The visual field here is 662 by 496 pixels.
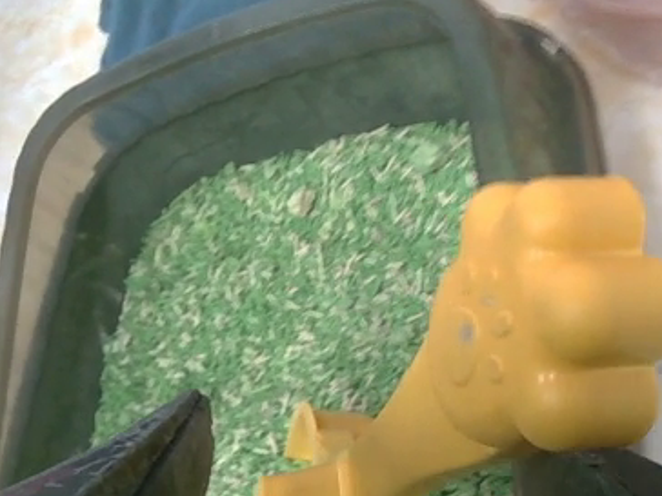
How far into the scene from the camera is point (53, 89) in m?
0.558

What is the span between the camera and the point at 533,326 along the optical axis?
10.4 centimetres

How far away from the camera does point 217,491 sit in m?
0.295

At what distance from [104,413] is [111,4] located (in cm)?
28.2

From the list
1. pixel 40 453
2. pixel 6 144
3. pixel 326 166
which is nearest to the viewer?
pixel 40 453

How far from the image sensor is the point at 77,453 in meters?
0.329

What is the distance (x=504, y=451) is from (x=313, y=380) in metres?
0.193

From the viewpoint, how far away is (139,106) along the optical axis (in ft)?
1.107

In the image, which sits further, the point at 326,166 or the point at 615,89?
the point at 326,166

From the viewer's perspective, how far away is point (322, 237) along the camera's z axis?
0.339 meters

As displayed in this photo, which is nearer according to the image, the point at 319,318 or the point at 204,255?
the point at 319,318

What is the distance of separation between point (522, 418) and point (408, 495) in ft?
0.182

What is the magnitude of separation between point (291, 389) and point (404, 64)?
148 millimetres

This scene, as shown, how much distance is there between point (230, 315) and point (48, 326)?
8.2 centimetres

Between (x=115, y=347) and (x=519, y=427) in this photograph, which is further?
(x=115, y=347)

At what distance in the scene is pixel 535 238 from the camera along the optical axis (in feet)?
0.349

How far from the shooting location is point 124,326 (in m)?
0.359

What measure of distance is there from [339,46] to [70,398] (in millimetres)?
201

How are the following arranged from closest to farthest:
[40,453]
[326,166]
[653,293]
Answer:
[653,293], [40,453], [326,166]

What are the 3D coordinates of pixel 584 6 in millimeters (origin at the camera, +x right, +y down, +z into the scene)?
(101, -96, 283)

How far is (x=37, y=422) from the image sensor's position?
1.030ft

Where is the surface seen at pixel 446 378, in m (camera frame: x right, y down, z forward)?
(0.020, 0.023, 0.123)

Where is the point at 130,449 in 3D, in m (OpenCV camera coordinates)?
(-0.029, 0.029, 0.103)
